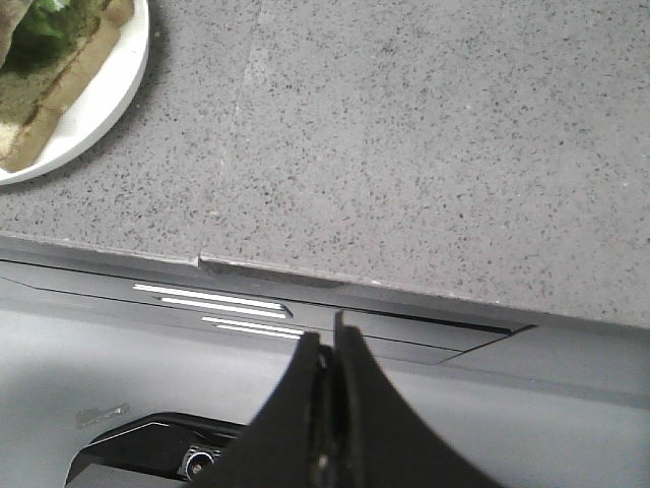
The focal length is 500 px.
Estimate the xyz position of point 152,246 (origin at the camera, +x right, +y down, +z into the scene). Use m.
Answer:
(-0.093, 0.008, 0.276)

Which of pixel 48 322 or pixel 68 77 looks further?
pixel 48 322

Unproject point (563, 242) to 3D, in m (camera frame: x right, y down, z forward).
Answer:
(0.125, 0.005, 0.260)

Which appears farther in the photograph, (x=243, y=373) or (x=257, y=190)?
(x=243, y=373)

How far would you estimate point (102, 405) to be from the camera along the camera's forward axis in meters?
1.199

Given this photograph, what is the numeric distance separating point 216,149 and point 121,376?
1087 mm

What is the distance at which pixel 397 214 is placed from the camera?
0.889 ft

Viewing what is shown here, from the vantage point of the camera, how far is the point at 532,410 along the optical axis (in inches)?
42.28

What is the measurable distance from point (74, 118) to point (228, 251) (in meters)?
0.127

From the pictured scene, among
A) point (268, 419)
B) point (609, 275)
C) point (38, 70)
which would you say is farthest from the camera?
point (38, 70)

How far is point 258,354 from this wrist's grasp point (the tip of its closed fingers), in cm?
112.6

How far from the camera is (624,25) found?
29.7 centimetres

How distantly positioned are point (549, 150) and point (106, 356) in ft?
3.941

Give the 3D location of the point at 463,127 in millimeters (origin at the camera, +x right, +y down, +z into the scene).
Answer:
(80, -59, 284)

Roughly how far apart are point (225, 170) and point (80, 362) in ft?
3.725

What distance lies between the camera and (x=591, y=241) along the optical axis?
0.852 ft

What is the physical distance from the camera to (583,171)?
0.271 meters

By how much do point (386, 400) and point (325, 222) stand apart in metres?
0.193

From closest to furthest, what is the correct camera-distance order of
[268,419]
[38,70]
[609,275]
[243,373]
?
1. [268,419]
2. [609,275]
3. [38,70]
4. [243,373]

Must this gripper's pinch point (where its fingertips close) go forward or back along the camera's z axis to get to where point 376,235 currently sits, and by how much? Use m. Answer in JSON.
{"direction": "forward", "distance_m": 0.152}

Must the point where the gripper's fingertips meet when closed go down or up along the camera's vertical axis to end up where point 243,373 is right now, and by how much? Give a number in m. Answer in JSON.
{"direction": "down", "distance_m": 0.304}

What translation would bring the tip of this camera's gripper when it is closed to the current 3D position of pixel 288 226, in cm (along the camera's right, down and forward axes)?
(-2.1, -3.5, 15.7)

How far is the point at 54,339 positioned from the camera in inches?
49.07

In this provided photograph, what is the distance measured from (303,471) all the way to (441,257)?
21.0 cm

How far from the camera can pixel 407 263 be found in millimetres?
262

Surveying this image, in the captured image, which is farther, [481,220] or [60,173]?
[60,173]

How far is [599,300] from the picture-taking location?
250 mm
